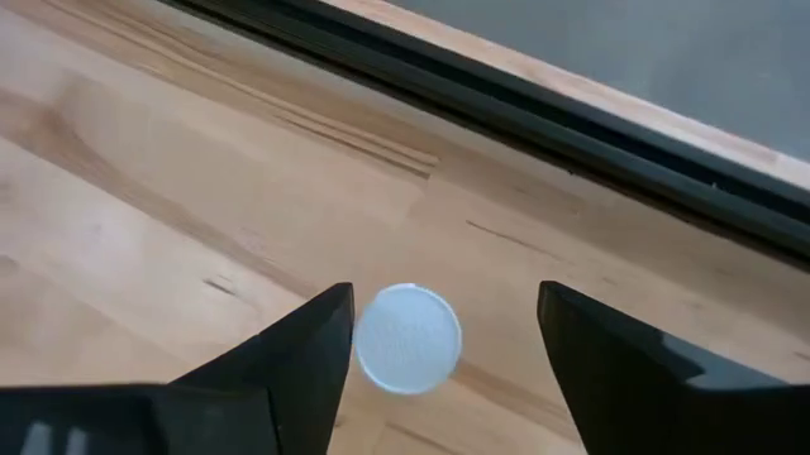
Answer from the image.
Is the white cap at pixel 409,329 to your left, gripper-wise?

yes

